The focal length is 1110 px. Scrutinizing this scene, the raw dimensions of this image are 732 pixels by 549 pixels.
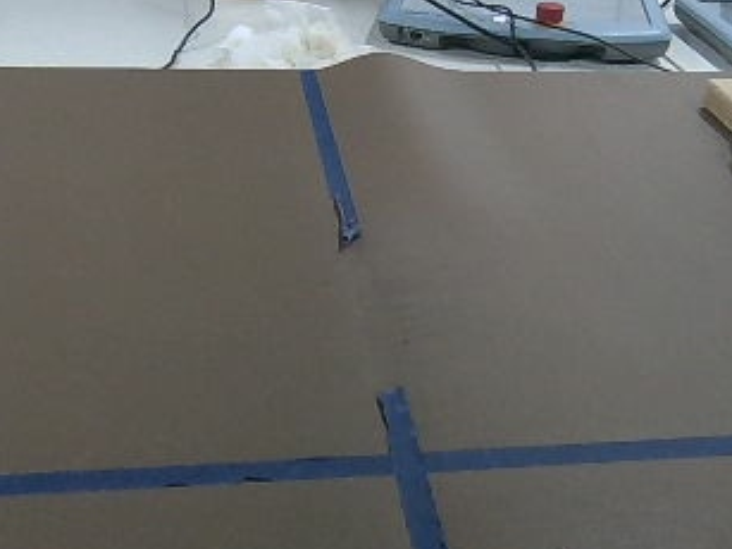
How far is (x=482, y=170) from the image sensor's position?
0.57 metres

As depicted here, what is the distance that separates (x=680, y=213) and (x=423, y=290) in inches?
6.05

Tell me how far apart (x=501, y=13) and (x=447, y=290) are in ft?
2.35

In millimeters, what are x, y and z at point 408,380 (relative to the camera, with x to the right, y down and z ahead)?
(15, 37, 390)

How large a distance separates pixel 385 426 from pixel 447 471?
1.16 inches

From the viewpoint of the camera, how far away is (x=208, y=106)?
63.3cm

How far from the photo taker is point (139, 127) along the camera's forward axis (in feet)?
1.96

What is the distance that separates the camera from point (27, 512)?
0.32 m

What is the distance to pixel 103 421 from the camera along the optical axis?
363 millimetres

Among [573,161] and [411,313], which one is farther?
[573,161]

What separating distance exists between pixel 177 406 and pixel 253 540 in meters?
0.07

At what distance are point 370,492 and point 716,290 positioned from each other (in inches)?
7.84

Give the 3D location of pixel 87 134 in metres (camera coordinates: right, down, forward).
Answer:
(-0.146, -0.074, 0.586)

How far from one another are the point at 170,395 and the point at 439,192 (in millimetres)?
206

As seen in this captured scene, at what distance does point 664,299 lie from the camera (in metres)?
0.45

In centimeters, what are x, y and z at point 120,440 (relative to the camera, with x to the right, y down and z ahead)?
(-7.7, 5.2, 35.4)

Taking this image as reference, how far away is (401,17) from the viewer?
1114 millimetres

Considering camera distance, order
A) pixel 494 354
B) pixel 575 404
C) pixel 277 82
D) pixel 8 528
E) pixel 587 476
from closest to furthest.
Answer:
pixel 8 528 → pixel 587 476 → pixel 575 404 → pixel 494 354 → pixel 277 82

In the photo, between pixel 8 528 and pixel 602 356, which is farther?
pixel 602 356

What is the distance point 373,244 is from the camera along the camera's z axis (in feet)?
1.59

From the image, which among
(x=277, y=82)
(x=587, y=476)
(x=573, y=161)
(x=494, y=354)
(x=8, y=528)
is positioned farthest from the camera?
(x=277, y=82)

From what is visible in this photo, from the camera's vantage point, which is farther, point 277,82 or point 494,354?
point 277,82

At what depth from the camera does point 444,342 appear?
1.358 ft
